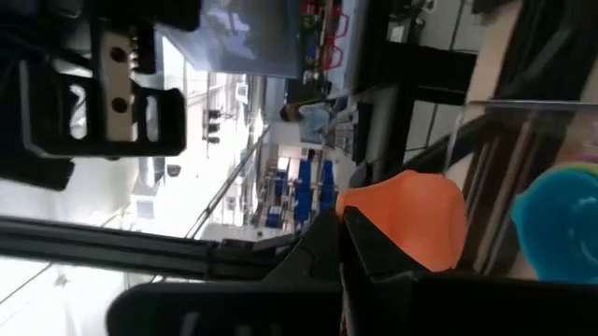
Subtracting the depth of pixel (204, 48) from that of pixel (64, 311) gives 60.7 inches.
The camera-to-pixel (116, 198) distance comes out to 119.7 inches.
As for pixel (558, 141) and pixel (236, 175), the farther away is pixel (236, 175).
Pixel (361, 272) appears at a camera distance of 2.6 inches.
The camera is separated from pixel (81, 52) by 6.6 inches.
